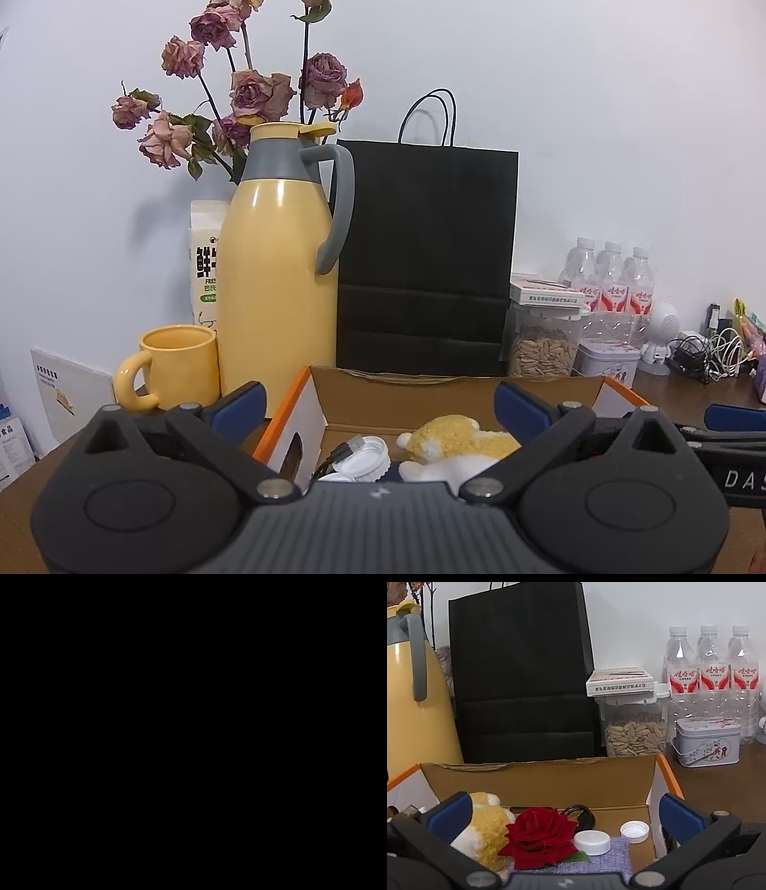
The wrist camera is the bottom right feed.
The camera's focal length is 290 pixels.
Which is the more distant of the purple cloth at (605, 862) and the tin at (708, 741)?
the tin

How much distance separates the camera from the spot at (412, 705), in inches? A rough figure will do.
15 inches

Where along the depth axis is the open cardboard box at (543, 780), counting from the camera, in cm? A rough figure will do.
35 centimetres

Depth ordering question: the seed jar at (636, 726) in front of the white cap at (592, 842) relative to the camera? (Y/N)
N

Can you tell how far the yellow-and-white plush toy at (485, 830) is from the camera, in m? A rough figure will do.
0.22 metres

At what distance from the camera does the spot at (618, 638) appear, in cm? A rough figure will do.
53 centimetres

